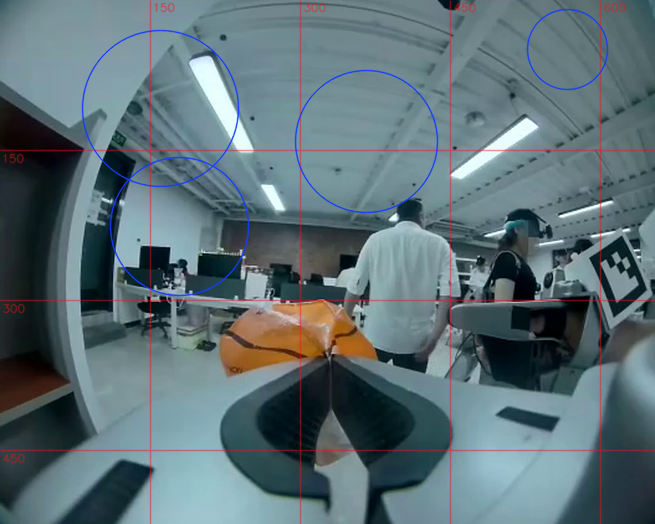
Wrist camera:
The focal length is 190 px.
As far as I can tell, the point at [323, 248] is 5.25 meters from the camera.
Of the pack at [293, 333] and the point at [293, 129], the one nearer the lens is the pack at [293, 333].
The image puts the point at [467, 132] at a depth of 1.75 meters.
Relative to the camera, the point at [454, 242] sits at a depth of 5.00 meters.
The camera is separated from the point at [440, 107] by 1.52 meters.
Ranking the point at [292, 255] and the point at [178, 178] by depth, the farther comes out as the point at [292, 255].
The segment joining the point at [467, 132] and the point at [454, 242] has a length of 3.98 meters.
